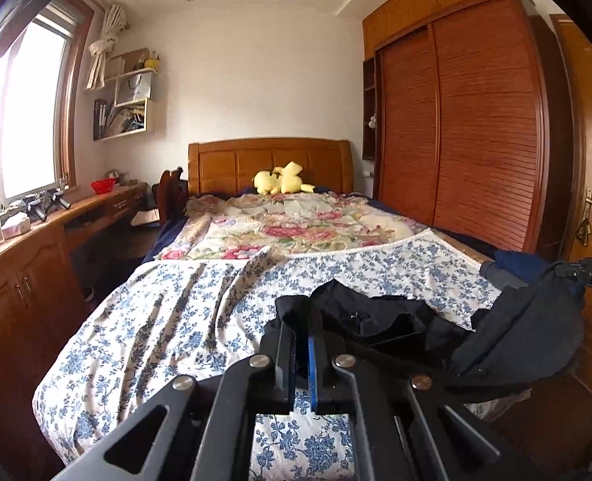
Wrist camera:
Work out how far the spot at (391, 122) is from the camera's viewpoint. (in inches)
Close to 65.6 in.
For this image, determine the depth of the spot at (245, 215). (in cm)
153.6 cm from the camera.
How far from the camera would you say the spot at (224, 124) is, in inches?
The spot at (224, 124) sits about 76.1 in away.
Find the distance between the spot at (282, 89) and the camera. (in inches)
About 76.0 in.
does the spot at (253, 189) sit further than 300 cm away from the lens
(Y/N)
N.
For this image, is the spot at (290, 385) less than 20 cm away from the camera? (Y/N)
Y.
